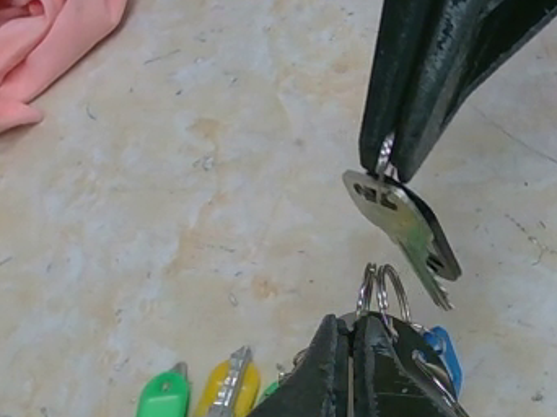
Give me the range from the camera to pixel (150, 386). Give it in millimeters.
around 270 mm
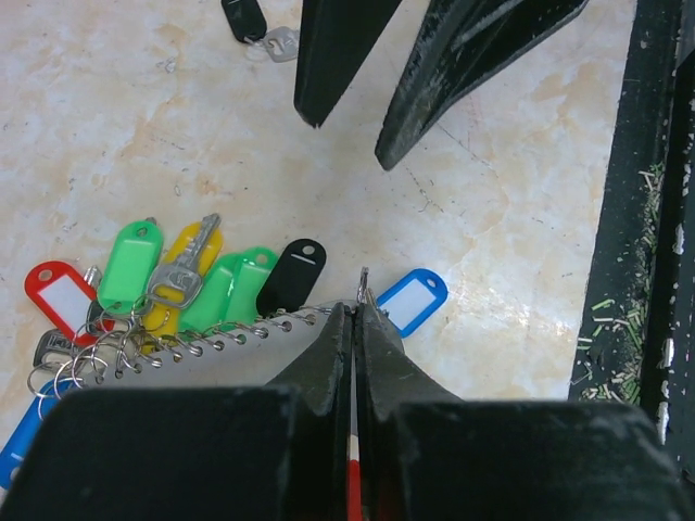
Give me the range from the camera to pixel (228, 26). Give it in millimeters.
around 267 mm
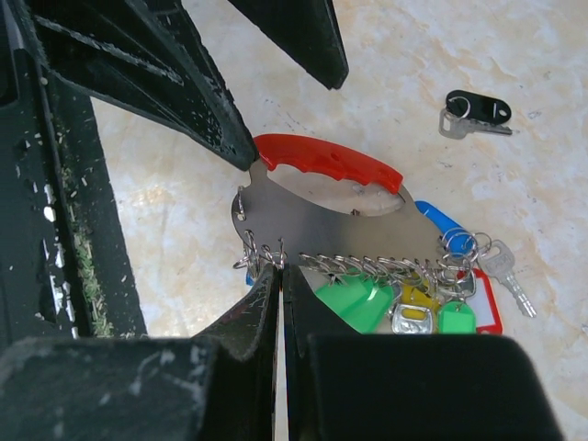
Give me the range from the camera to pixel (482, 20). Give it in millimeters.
around 288 mm
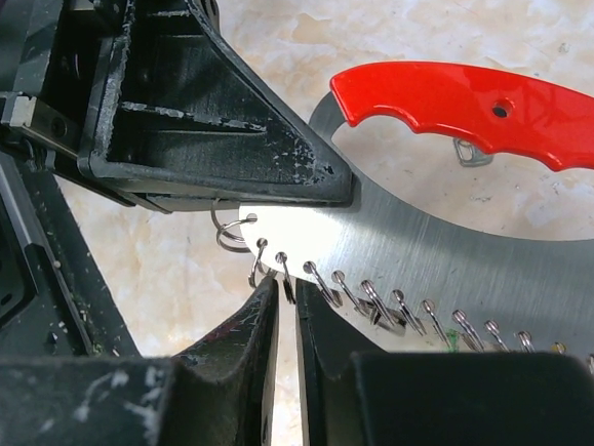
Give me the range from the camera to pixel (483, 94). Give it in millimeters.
around 134 mm
